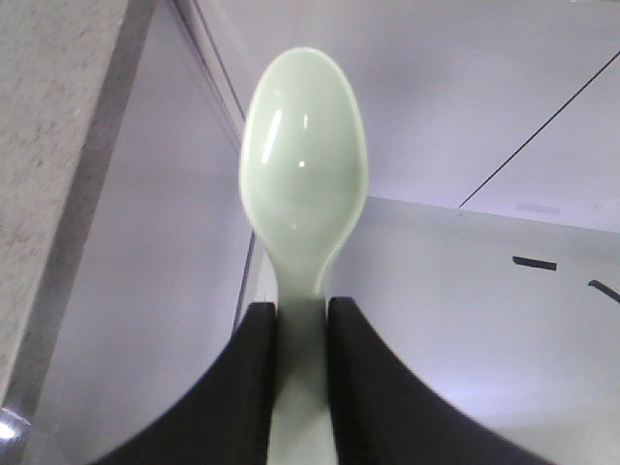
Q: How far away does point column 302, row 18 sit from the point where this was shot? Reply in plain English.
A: The range from the camera to point column 302, row 18 is 42.7 cm.
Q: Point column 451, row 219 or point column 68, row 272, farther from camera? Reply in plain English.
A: Comparing point column 68, row 272 and point column 451, row 219, the more distant object is point column 451, row 219.
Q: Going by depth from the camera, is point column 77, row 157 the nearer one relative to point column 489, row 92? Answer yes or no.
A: yes
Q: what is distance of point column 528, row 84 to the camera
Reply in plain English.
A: The depth of point column 528, row 84 is 49.2 cm.
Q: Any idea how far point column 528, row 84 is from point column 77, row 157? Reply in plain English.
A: Going straight from point column 528, row 84 to point column 77, row 157 covers 42.7 cm.
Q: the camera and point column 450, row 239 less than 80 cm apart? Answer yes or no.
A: no
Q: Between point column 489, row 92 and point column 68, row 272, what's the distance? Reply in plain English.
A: The segment joining point column 489, row 92 and point column 68, row 272 has a length of 44.0 cm.
